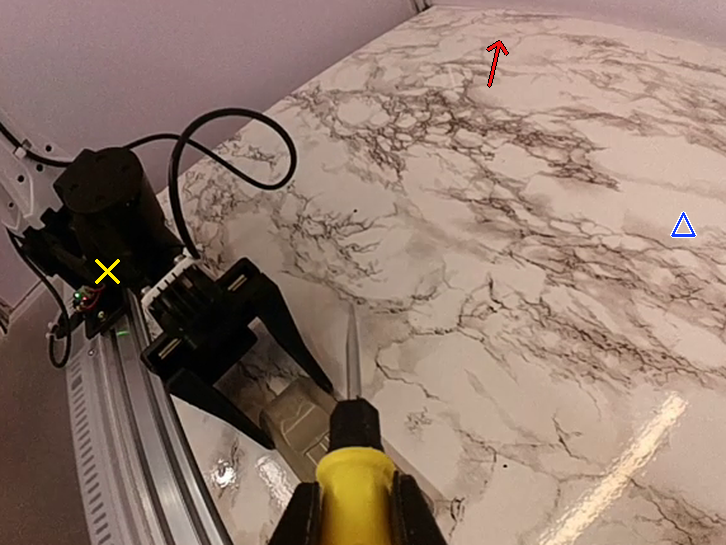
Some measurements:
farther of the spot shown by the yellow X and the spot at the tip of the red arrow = The spot at the tip of the red arrow
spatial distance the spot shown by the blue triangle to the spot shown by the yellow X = 427 mm
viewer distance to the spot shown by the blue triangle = 263 mm
